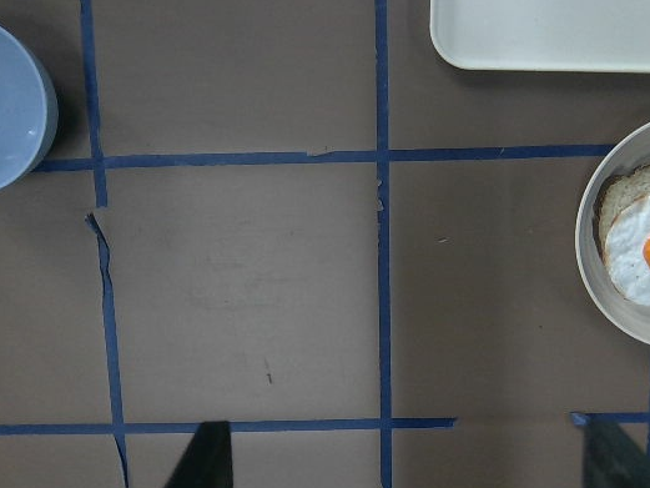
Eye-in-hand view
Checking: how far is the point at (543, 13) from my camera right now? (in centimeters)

45.6 cm or so.

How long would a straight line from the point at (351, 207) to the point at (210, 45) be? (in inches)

Somewhere around 7.0 in.

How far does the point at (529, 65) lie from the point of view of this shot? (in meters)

I'd estimate 0.462 m.

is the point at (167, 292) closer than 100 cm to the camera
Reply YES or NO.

YES.

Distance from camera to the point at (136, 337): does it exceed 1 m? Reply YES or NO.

NO.

